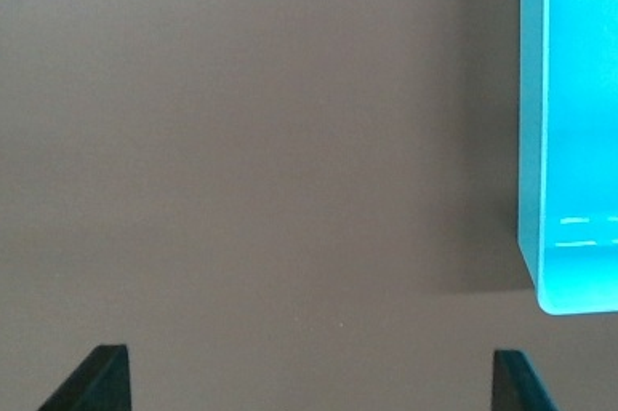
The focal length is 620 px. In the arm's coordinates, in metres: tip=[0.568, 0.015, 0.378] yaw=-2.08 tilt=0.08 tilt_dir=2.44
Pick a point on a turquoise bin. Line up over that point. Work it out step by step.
Turquoise bin: pixel (533, 103)
Spot straight below the gripper: (347, 122)
Gap right in the picture ~ 0.144 m
Gap up in the picture ~ 0.024 m
Picture right, in the arm's axes = (cos(yaw), sin(yaw)) = (cos(-2.08), sin(-2.08)) = (-0.487, -0.873)
Picture up, in the arm's axes = (-sin(yaw), cos(yaw)) = (0.873, -0.487)
Move = gap right * picture right + gap up * picture up = 0.144 * (-0.487, -0.873) + 0.024 * (0.873, -0.487) = (-0.049, -0.137) m
Goal = tip + move = (0.568, 0.015) + (-0.049, -0.137) = (0.519, -0.122) m
Length of the move = sqrt((-0.049)**2 + (-0.137)**2) = 0.145 m
Lined up before moving (within 0.02 m)? 0.145 >= 0.02, so no
